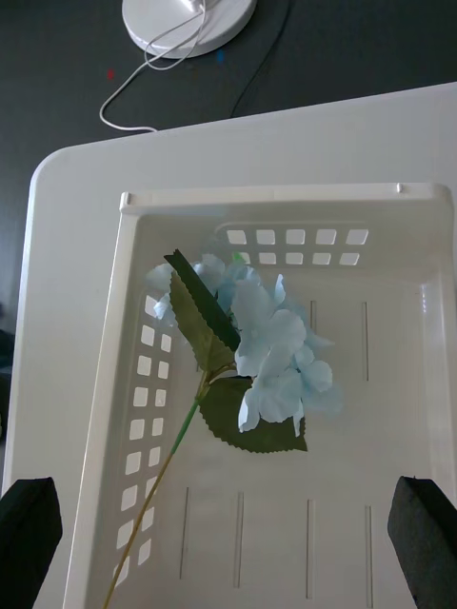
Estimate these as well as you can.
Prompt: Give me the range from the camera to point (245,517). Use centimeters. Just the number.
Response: 32.6

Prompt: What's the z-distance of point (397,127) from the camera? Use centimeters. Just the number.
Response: 40.7

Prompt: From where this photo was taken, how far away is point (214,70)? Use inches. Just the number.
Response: 56.1

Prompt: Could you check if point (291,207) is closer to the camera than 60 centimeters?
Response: Yep

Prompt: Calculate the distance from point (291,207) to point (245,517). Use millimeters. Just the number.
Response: 266

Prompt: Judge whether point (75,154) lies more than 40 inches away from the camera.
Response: Nope

